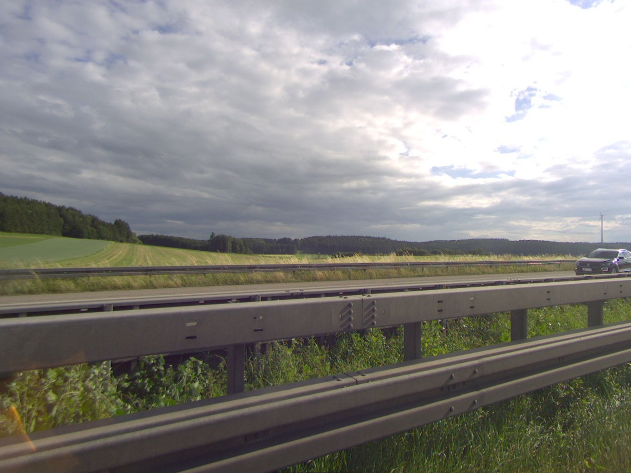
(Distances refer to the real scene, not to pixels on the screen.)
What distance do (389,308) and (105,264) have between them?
1003cm

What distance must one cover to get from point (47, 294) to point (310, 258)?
11033 millimetres

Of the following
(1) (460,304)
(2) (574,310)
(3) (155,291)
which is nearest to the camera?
(2) (574,310)

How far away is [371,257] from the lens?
19.9 metres

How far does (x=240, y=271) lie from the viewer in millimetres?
16310

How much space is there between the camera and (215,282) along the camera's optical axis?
599 inches

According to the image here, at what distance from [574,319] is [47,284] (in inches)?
565

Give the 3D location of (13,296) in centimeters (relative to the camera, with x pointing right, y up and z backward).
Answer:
(-845, -161, -1097)

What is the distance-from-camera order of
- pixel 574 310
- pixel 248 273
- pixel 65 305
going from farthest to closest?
pixel 248 273
pixel 65 305
pixel 574 310

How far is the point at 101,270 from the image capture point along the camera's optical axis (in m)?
13.6

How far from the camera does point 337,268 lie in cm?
1856

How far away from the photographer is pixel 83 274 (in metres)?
13.5

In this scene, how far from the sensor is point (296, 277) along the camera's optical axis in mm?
17088

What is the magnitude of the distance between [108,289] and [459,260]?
18.6 m

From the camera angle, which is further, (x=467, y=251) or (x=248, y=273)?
(x=467, y=251)

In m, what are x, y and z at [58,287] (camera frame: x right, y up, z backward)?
(-8.29, -1.58, -12.65)

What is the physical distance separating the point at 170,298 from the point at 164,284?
3549mm

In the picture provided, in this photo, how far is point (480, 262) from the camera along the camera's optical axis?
80.9ft

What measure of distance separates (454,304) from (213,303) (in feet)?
21.5

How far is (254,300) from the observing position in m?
10.5

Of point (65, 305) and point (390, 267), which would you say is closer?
point (65, 305)

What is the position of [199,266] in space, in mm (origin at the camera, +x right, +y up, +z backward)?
(-4560, -1149, -15366)

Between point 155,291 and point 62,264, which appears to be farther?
point 62,264
